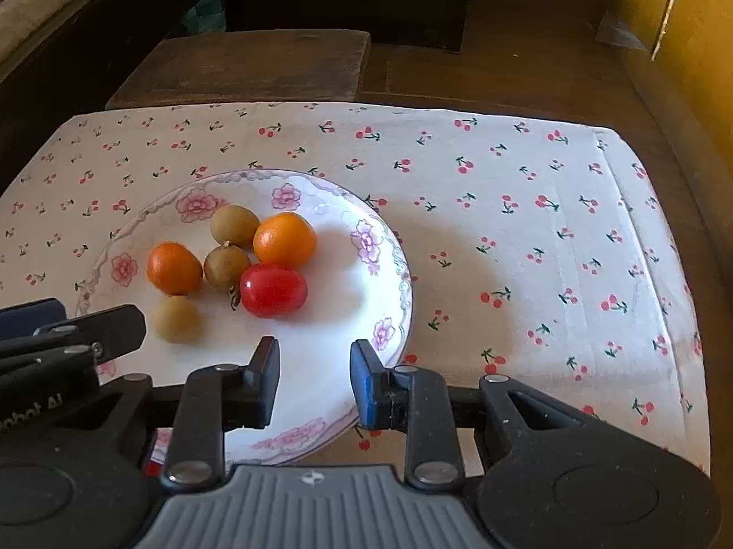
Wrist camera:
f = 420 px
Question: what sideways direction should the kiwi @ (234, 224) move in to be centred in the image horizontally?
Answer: right

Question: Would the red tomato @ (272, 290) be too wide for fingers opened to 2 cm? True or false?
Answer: true

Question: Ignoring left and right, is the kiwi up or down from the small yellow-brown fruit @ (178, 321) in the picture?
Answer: up

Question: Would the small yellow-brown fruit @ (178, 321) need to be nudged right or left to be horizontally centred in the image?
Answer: right

